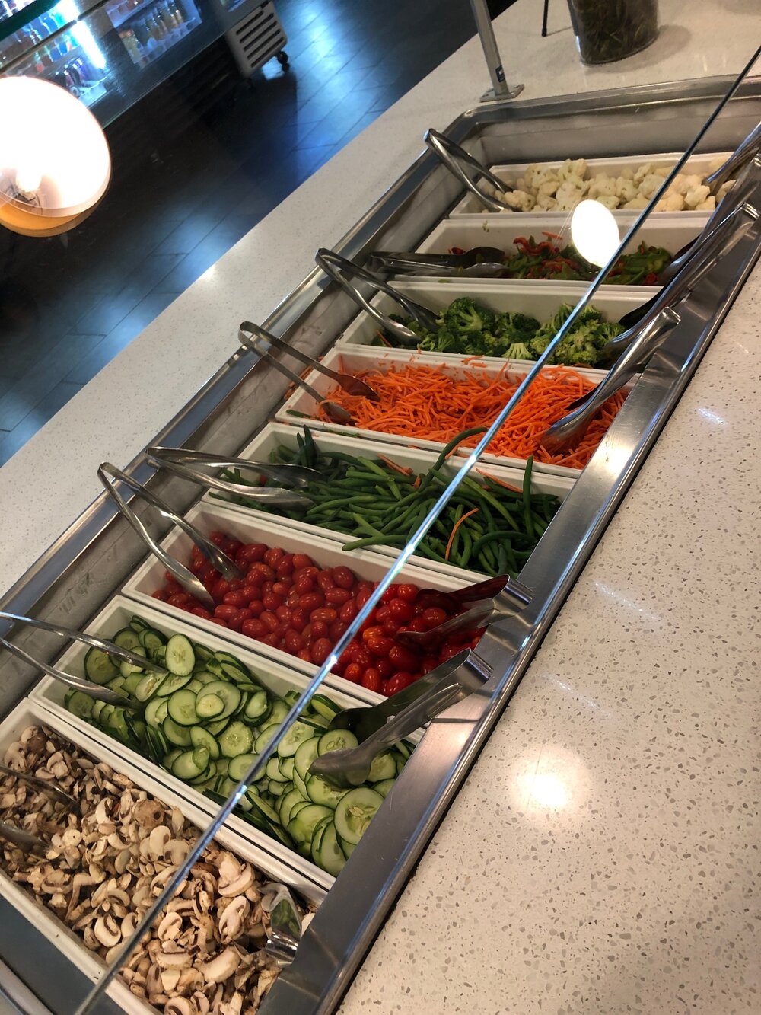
Q1. How wide does the metal tong handle at 227,484 measure? Roughly is fine.
A1. 4 centimeters

Q2. Exceeds 7.7 centimeters in width: the serving tong at 403,718? Answer yes or no.
A2. no

Q3. Depth-wise, which is further back, the serving tong at 403,718 or the metal tong handle at 227,484?
A3. the metal tong handle

